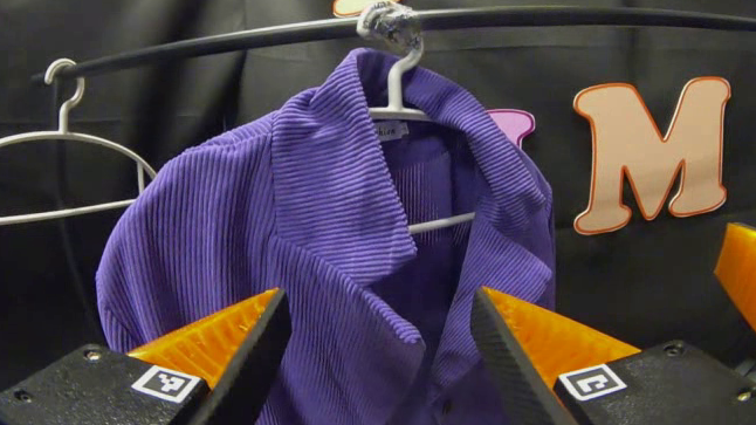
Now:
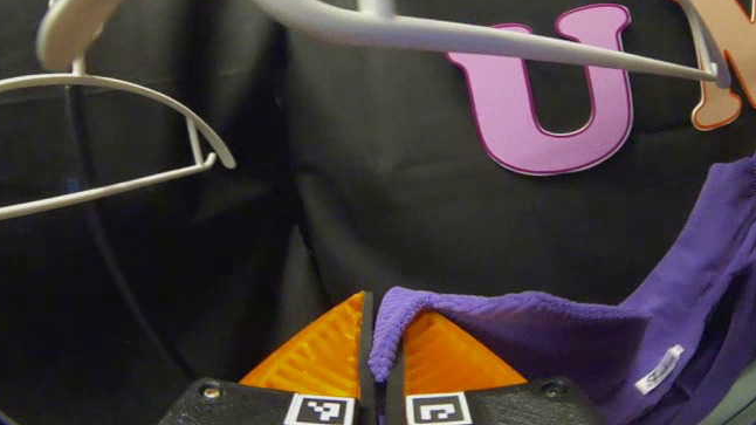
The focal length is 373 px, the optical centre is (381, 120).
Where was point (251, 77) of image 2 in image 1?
[202, 121]
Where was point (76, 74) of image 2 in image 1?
[61, 131]
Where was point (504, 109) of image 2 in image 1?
hidden
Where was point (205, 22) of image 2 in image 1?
[174, 68]
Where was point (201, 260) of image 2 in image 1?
hidden
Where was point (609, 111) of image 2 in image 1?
hidden
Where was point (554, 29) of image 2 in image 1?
hidden
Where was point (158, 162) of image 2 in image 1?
[112, 183]
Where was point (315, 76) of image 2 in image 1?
hidden
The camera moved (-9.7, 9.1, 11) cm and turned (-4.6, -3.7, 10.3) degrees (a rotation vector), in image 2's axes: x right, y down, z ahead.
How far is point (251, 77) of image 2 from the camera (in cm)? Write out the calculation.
In image 1: (202, 121)
Lens distortion: too large to triangulate
Depth by eye ≈ 63.1 cm
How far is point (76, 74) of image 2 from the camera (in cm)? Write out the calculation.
In image 1: (61, 131)
Lens distortion: too large to triangulate
Depth by eye ≈ 21.1 cm
